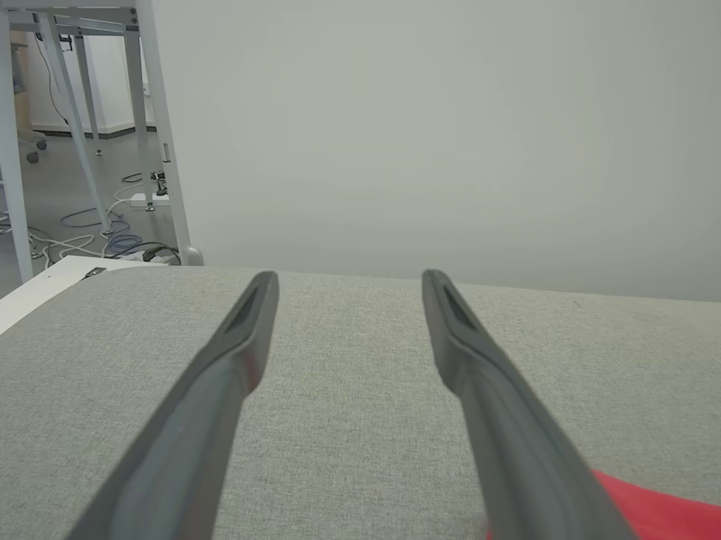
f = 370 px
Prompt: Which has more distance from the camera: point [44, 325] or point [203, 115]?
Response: Point [203, 115]

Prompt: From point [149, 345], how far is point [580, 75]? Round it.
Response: 0.66 meters

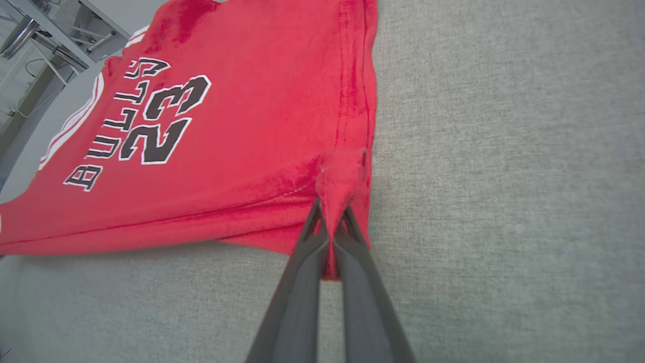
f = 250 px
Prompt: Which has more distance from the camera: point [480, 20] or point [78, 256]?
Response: Point [78, 256]

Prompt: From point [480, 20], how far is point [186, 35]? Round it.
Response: 0.28 meters

